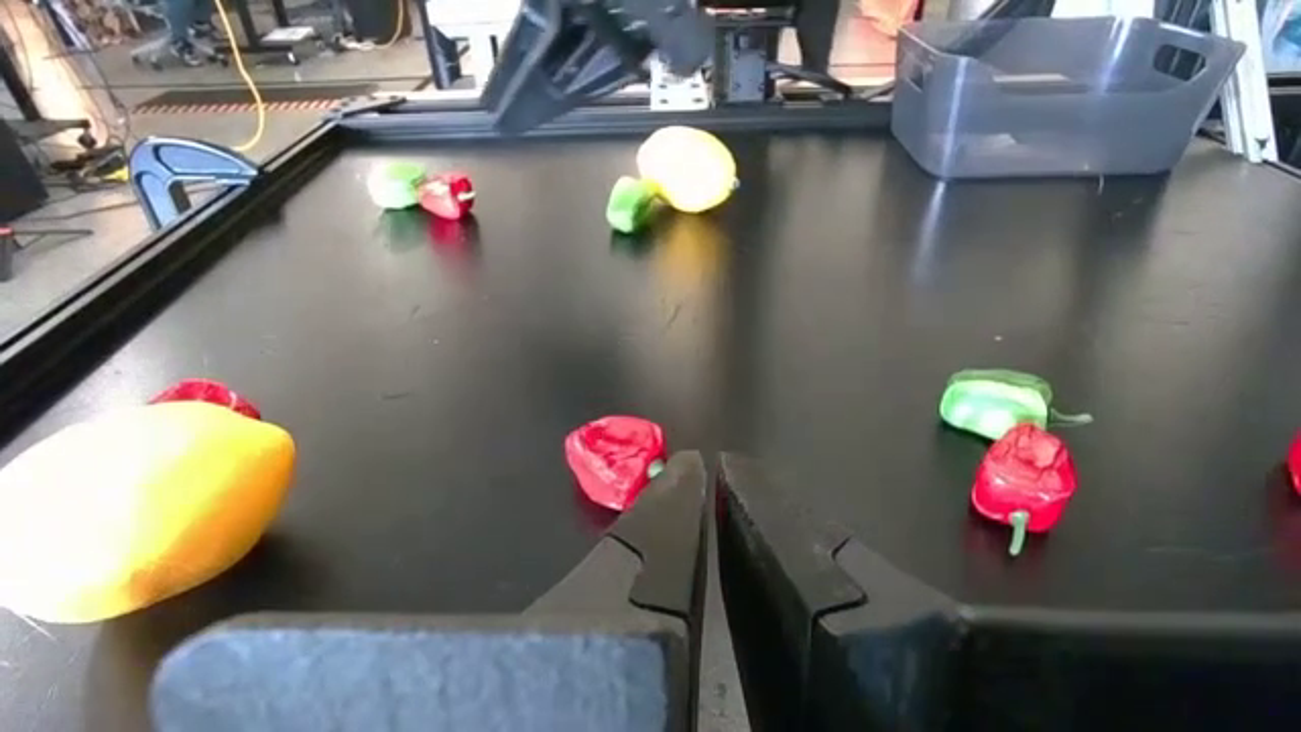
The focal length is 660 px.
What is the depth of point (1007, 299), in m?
0.332
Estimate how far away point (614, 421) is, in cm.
23.3
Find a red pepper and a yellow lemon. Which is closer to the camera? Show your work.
Red pepper: pixel (1023, 489), depth ≈ 20.6 cm
Yellow lemon: pixel (143, 497), depth ≈ 18.1 cm
Depths: 18.1 < 20.6
Closer: yellow lemon
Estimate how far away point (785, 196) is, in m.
0.448
